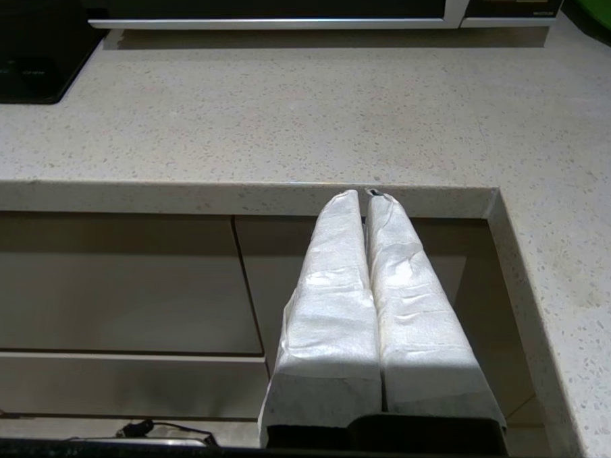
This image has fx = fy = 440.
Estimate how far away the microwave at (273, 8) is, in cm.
44.7
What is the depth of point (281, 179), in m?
0.350
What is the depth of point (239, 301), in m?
0.506
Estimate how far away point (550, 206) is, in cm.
32.6
